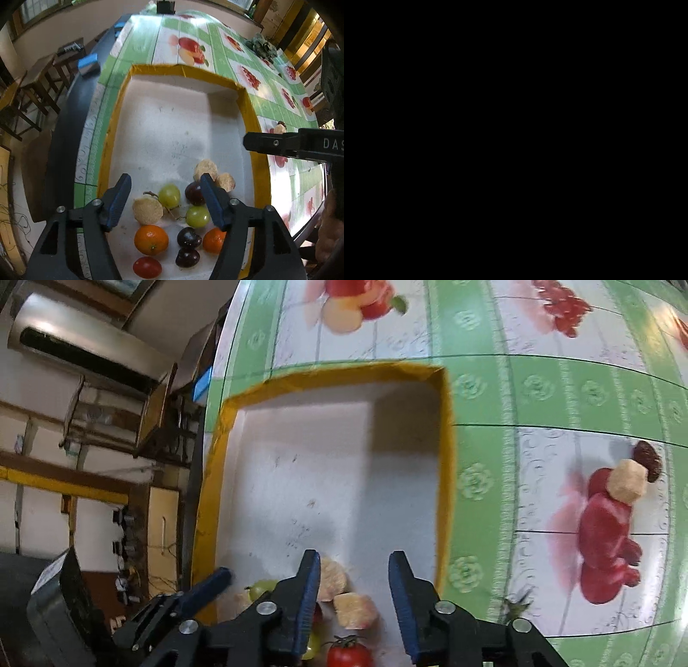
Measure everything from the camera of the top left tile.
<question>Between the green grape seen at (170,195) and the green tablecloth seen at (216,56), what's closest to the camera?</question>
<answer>Pretty sure it's the green grape.</answer>
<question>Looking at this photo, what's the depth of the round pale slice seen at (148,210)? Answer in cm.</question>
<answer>It's about 12.1 cm away.</answer>
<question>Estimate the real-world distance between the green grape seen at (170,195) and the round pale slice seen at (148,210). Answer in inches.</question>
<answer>About 1.1 in, straight-line.</answer>
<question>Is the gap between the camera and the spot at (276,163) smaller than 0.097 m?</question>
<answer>No.</answer>
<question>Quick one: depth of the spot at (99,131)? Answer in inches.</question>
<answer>Maybe 5.9 in.</answer>
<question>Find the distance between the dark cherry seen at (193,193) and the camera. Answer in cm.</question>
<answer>Somewhere near 13.2 cm.</answer>
